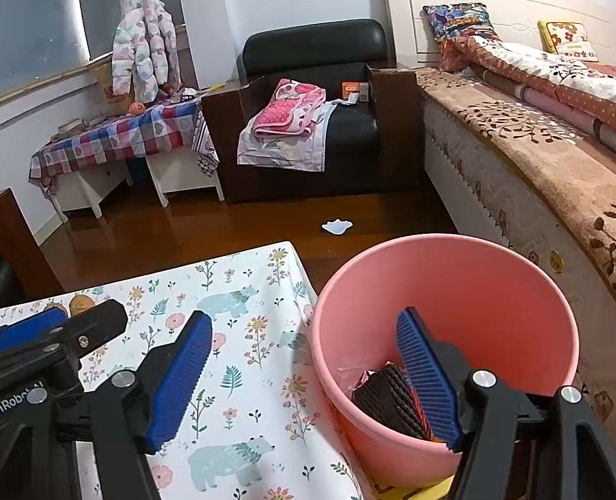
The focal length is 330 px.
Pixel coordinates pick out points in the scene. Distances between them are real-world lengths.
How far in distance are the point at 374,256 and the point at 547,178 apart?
1.273 ft

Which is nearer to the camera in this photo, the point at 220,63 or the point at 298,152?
the point at 298,152

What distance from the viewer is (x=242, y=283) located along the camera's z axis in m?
0.35

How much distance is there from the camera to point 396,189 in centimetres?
138.5

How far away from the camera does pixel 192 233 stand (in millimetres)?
1414

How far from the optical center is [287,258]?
1.191ft

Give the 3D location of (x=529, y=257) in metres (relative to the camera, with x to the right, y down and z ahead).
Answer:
(0.420, 0.021, 0.519)

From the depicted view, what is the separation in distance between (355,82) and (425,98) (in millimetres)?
473

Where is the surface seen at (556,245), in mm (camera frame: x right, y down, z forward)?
(407, 0, 421)

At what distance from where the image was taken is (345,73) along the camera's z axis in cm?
149.1

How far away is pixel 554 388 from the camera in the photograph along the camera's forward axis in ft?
0.57

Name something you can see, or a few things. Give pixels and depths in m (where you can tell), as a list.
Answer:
- bed (568,176): 0.413 m
- pink bin (440,335)

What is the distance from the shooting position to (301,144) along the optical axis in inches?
49.41

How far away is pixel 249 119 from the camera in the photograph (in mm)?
1324

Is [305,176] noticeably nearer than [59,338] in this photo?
No

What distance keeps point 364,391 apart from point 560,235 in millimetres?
394

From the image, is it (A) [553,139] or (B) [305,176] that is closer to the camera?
(A) [553,139]

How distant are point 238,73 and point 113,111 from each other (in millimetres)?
810
